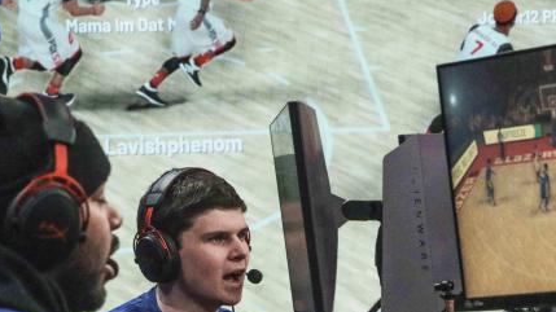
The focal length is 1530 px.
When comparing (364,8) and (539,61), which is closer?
(539,61)

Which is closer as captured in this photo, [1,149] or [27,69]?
[1,149]

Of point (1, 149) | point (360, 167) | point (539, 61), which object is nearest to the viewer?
point (1, 149)

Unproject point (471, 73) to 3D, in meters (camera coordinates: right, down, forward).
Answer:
(0.34, -0.15, 2.67)

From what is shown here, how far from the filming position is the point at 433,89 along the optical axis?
25.4 feet

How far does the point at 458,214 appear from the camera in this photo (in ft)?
8.93

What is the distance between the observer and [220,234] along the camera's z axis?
3626 millimetres

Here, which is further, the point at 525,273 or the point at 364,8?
the point at 364,8

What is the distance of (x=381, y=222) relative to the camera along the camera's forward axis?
2.98m

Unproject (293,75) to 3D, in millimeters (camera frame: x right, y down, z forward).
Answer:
(79, -407, 7737)

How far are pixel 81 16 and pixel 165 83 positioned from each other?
0.55m

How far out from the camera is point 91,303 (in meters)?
2.02

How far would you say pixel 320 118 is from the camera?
7.54m

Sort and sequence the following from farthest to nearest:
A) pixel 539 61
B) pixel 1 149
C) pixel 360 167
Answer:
pixel 360 167 → pixel 539 61 → pixel 1 149

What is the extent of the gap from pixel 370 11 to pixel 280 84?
2.07ft

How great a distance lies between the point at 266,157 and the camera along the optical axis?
299 inches

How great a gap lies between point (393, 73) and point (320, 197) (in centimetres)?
475

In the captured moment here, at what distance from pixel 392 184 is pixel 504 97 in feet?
1.21

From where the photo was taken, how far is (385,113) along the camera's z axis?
7.68 metres

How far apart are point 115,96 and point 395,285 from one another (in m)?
4.87

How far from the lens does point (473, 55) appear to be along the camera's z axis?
7560 mm

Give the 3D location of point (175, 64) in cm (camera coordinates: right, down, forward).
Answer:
(-51, -46, 763)

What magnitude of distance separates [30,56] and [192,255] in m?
4.22
